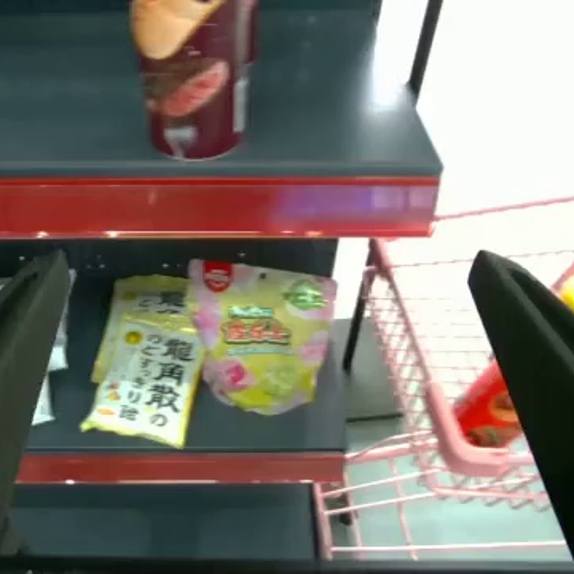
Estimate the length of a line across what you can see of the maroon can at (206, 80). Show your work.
Physical size ≈ 6.2 cm
Opposite edges: (144, 80), (247, 80)
Apparent size = 247 − 144 = 103 px
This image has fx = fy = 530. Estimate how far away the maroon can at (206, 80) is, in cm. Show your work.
Depth = focal length × physical size ÷ apparent size = 530 × 6.2 ÷ 103 = 31.9 cm
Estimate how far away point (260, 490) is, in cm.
100.5
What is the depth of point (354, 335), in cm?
118.0
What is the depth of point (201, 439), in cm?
66.2
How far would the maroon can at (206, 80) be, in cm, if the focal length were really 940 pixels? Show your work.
Depth = focal length × physical size ÷ apparent size = 940 × 6.2 ÷ 103 = 56.6 cm
